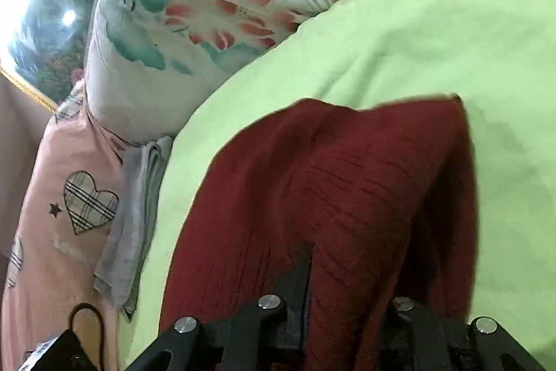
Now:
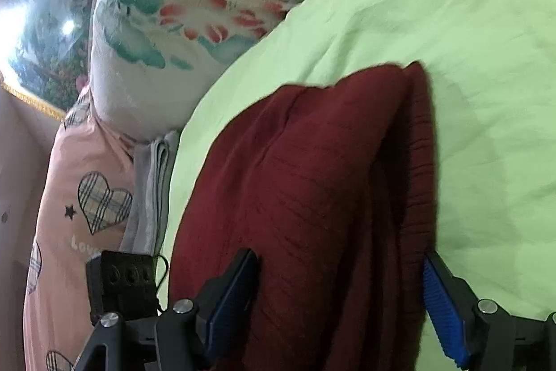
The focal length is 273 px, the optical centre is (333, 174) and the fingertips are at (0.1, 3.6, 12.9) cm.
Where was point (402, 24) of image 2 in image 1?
[436, 53]
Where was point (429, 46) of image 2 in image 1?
[467, 80]
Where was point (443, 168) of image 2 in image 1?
[483, 212]
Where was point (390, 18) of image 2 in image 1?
[424, 44]
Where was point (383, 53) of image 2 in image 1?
[414, 82]
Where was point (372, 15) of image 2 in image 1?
[402, 39]
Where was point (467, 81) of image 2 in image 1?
[507, 123]
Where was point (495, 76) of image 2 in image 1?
[536, 121]
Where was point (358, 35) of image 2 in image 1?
[385, 58]
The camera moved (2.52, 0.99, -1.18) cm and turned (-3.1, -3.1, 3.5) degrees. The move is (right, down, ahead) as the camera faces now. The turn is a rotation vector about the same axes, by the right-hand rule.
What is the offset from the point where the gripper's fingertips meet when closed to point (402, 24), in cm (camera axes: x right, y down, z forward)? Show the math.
Match in image 1: (436, 53)
Lens distortion: noticeable, but triangulation still works here
Corrected for the turn = (436, 53) rotated by (3.1, 3.1, -3.5) degrees = (448, 25)
Disparity in x = 448 - 402 = 46 px
Pixels from centre = 448 - 333 = 115 px
Depth = (focal length * move right - pixels from centre * move ahead) / disparity = (273 * 2.52 - 115 * (-1.18)) / 46 = (687.96 - (-135.7)) / 46 = 823.66 / 46 = 17.9 cm
Right of the camera ≈ 5.2 cm
Down from the camera ≈ -11.4 cm
From the fingertips = (right, down, depth) - fingertips = (5.2, -11.4, 17.9) - (0.1, 3.6, 12.9) = (5.1, -15.0, 5.0) cm
Would closing now pinch that exact spot? no
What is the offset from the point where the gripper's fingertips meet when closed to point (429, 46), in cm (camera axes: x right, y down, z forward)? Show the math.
Match in image 1: (467, 80)
Lens distortion: too large to triangulate
Depth ≈ 15.0 cm
Right of the camera ≈ 6.1 cm
Down from the camera ≈ -8.1 cm
From the fingertips = (right, down, depth) - fingertips = (6.1, -8.1, 15.0) - (0.1, 3.6, 12.9) = (6.0, -11.7, 2.1) cm
Would closing now pinch that exact spot? no
